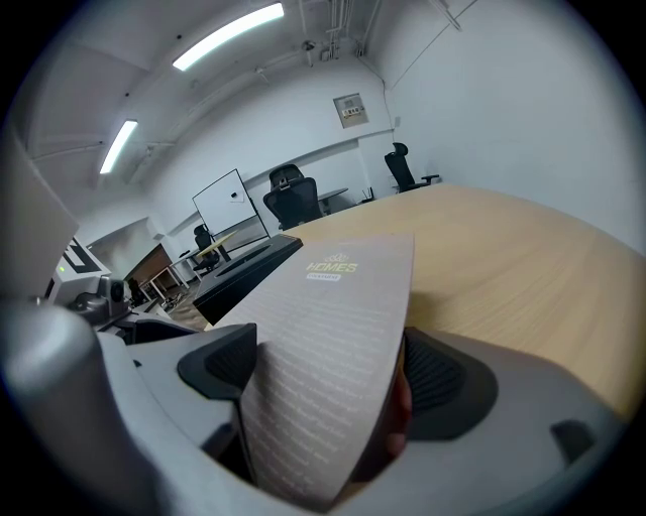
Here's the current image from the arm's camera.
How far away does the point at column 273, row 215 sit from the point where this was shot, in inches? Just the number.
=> 107.5
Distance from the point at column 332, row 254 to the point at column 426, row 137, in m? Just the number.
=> 2.357
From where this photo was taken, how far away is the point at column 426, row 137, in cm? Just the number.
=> 145.4
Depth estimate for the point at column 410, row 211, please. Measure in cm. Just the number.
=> 47.2
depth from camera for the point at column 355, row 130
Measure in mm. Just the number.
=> 2020
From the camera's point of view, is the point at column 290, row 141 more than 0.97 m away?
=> Yep
